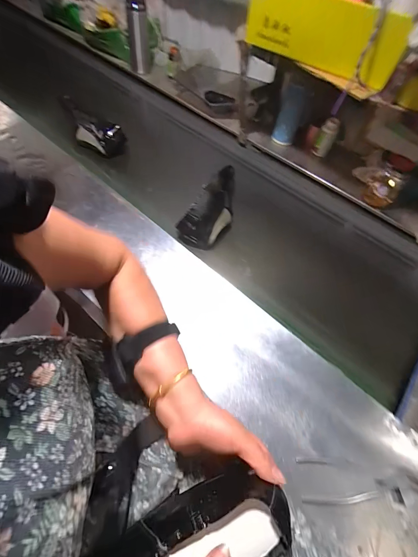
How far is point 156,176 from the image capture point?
1.142 metres

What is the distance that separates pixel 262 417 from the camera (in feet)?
1.536

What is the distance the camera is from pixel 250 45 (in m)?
0.658

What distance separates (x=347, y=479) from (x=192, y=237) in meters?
0.530

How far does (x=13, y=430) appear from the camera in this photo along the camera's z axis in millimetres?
169

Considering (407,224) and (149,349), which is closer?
(149,349)

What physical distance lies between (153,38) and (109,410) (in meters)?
1.329

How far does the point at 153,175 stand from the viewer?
114.3cm

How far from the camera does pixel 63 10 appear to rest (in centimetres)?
104.6

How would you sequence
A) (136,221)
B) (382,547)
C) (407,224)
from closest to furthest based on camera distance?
1. (382,547)
2. (136,221)
3. (407,224)

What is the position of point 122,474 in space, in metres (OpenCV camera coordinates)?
(-0.104, 0.235, 0.332)

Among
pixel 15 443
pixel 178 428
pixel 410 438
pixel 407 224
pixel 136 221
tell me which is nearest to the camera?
pixel 15 443

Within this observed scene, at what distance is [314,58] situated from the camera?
70.9 centimetres

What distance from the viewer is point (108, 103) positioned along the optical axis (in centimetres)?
107.7

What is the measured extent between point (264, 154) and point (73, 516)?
94.7 centimetres

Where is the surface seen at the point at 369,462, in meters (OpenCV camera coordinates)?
(0.252, 0.290, 0.437)

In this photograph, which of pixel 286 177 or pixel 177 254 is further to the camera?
pixel 286 177

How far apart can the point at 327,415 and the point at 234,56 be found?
108.0 cm

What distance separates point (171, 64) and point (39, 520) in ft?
4.231

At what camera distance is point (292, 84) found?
2.394 ft

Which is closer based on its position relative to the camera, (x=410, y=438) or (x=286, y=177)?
(x=410, y=438)

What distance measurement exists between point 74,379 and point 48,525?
92 mm

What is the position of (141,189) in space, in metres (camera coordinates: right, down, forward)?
(-0.203, -0.268, 0.816)
